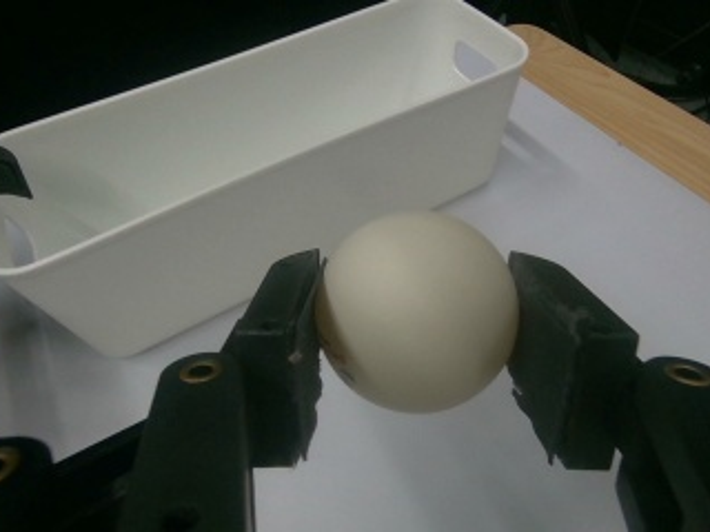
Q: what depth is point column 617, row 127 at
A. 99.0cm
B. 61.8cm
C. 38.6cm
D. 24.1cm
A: C
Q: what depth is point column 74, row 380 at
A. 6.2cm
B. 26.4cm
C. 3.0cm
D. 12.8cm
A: B
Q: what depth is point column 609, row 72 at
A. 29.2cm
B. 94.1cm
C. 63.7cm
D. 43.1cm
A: D
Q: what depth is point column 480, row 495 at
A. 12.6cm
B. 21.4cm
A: B
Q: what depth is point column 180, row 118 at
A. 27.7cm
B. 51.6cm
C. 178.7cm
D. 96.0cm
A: A
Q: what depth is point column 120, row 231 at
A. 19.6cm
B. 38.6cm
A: A
